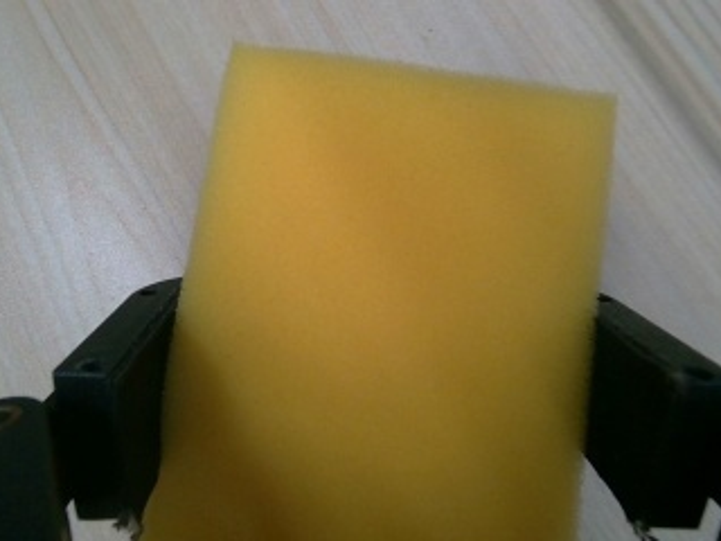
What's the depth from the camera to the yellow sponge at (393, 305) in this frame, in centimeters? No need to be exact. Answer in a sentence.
From the viewpoint of this photo, the yellow sponge at (393, 305) is 7 cm away.
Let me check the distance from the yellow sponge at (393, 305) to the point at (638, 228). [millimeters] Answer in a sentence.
The yellow sponge at (393, 305) and the point at (638, 228) are 88 mm apart.
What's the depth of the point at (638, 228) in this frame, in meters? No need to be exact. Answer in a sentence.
The point at (638, 228) appears at a camera distance of 0.13 m.
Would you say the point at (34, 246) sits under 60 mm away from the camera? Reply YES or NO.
NO
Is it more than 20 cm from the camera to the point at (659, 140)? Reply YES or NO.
NO
